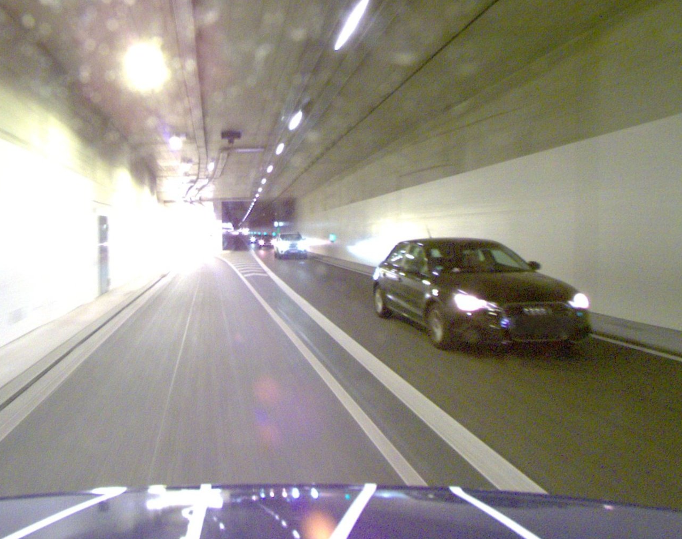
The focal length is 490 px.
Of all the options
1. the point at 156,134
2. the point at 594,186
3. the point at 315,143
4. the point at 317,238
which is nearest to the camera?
the point at 594,186

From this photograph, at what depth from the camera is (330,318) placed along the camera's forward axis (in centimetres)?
1022

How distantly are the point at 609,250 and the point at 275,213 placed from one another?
71283mm

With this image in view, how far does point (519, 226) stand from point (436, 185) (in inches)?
177

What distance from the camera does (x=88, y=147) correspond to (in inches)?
418

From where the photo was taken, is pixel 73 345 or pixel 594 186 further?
pixel 594 186

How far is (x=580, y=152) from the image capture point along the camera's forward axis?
998 cm

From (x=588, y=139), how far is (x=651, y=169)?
4.61 ft

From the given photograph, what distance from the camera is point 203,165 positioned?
2130 centimetres

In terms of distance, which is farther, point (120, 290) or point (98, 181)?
point (120, 290)

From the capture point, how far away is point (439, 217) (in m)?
15.7

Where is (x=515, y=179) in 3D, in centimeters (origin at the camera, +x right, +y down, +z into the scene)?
(350, -199, 1192)

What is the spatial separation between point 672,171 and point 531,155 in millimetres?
3290

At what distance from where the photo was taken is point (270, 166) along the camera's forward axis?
2305 cm

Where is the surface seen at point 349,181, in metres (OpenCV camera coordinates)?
(0.11, -4.71, 26.74)

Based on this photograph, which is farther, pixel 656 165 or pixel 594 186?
pixel 594 186

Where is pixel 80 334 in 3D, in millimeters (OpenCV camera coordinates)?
(-4565, 1173, 7759)

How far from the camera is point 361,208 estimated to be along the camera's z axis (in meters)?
24.4

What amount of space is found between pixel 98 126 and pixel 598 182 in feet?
35.7

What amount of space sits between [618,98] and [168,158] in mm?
15824

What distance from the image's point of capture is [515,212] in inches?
471

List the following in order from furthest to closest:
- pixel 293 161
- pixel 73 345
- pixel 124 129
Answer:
1. pixel 293 161
2. pixel 124 129
3. pixel 73 345

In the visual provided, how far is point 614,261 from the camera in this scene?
9.31 m
